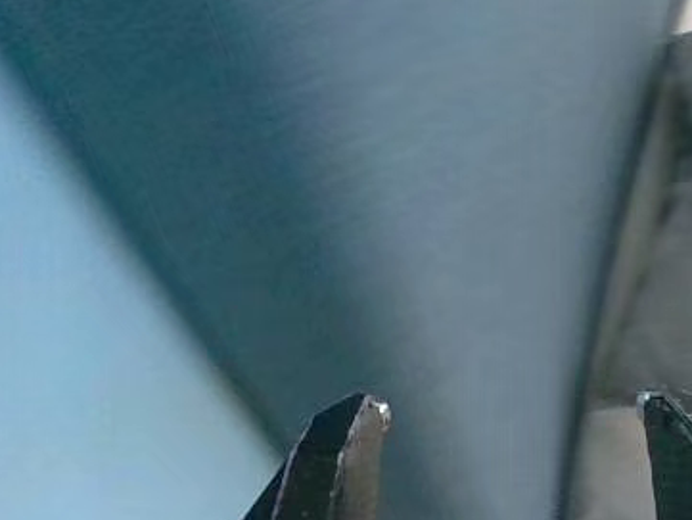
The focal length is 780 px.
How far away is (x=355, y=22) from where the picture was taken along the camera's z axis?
196mm

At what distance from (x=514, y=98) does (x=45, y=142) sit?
0.560 ft

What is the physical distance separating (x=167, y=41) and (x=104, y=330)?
0.097 meters

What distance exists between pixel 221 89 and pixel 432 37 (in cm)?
7.1

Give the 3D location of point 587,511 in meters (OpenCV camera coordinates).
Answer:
(0.146, 0.153, 0.456)

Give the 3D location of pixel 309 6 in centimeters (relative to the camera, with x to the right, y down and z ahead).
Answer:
(-0.7, -5.5, 18.3)

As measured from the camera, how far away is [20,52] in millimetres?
210

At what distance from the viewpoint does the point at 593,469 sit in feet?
1.531

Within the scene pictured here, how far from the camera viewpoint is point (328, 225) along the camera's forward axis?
222 millimetres

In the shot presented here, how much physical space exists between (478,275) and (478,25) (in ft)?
0.283

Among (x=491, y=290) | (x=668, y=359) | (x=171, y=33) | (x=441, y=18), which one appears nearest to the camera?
(x=171, y=33)

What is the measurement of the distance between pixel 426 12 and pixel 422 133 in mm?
33

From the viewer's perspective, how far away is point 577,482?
0.468 m

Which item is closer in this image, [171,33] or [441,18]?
[171,33]

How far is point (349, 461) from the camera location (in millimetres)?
89

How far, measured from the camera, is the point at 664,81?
2.076ft

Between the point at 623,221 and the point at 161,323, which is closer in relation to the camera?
the point at 161,323

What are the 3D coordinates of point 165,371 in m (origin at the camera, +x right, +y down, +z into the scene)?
(-0.060, 0.038, 0.274)

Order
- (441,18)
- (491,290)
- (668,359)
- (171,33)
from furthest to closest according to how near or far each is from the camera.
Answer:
(668,359)
(491,290)
(441,18)
(171,33)

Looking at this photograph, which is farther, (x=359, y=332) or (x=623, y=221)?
(x=623, y=221)

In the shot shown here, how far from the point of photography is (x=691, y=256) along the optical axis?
46.0 cm

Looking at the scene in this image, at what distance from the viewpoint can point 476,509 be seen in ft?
1.115

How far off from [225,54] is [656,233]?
1.274 feet
